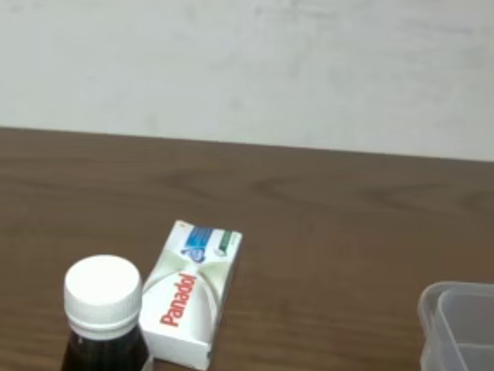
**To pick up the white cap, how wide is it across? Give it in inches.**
It measures about 1.1 in.

